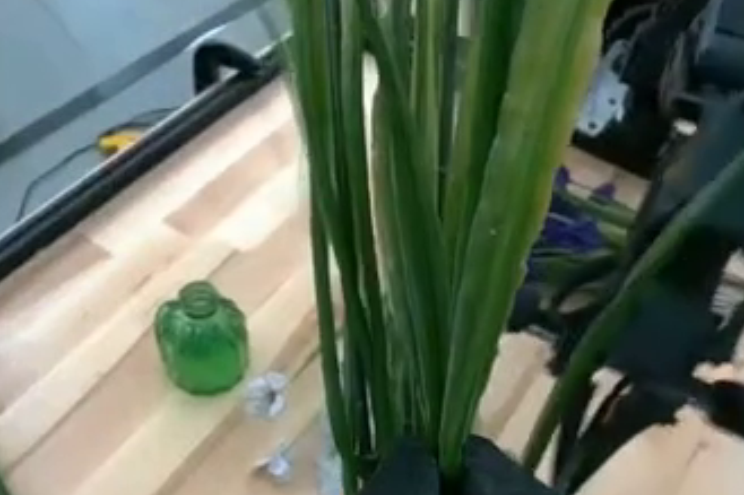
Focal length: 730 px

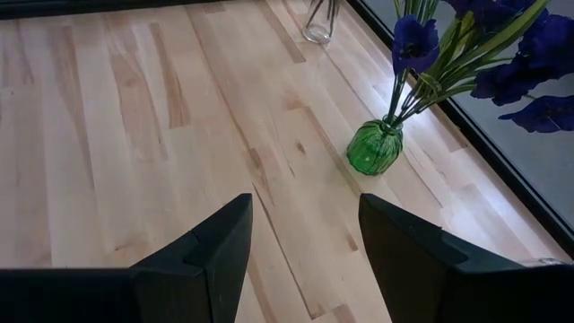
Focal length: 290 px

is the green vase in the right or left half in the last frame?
right
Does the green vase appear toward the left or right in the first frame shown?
left
